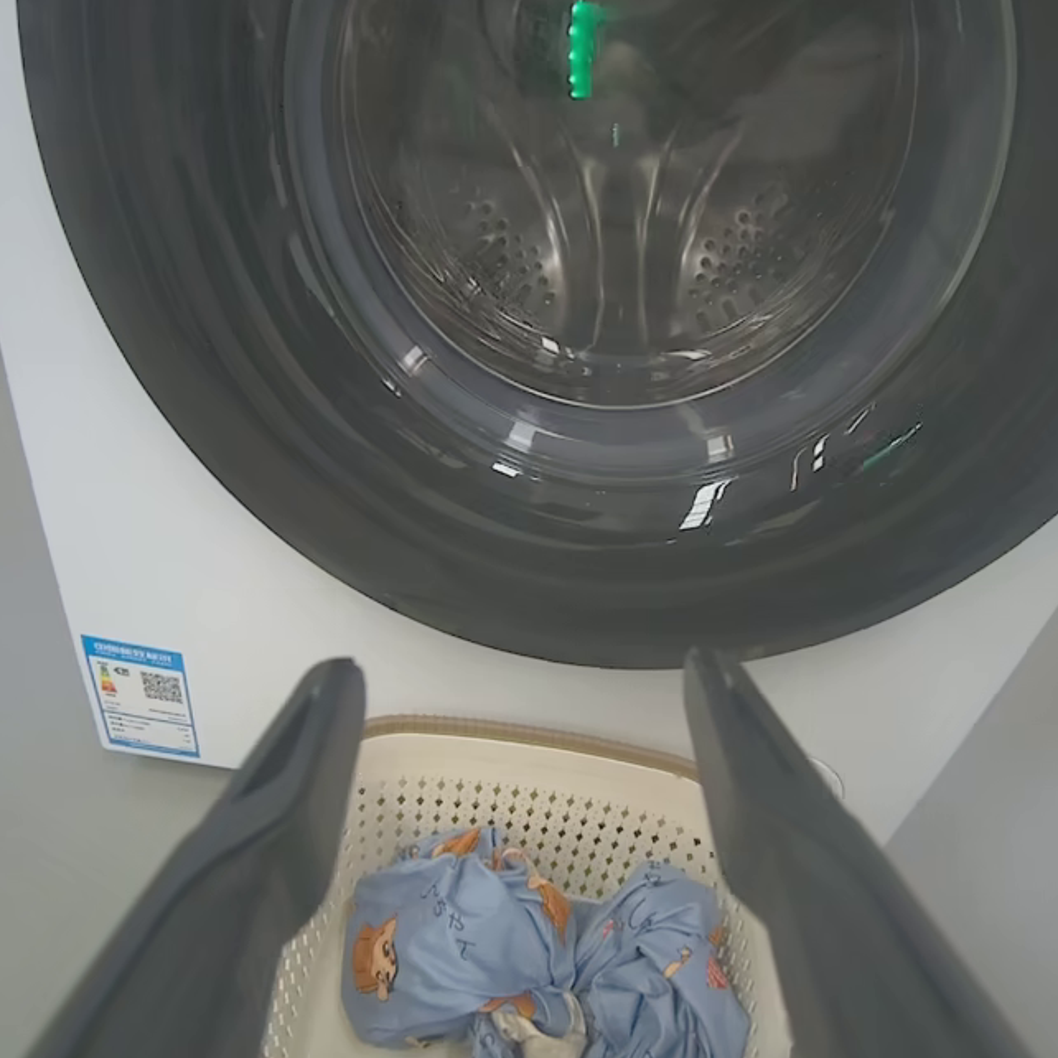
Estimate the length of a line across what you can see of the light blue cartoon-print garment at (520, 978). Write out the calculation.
True size: about 21.5 cm
Endpoints: (351, 955), (743, 1009)
Apparent size = sqrt((743 - 351)^2 + (1009 - 955)^2) = 396 px
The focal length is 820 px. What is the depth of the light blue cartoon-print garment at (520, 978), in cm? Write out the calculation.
Depth = focal length * true size / apparent size = 820 * 21.5 / 396 = 44.5 cm
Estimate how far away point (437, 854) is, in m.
0.514
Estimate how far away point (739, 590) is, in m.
0.412
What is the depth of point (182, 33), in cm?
30.9
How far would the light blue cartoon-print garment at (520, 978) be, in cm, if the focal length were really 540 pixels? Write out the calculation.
Depth = focal length * true size / apparent size = 540 * 21.5 / 396 = 29.3 cm
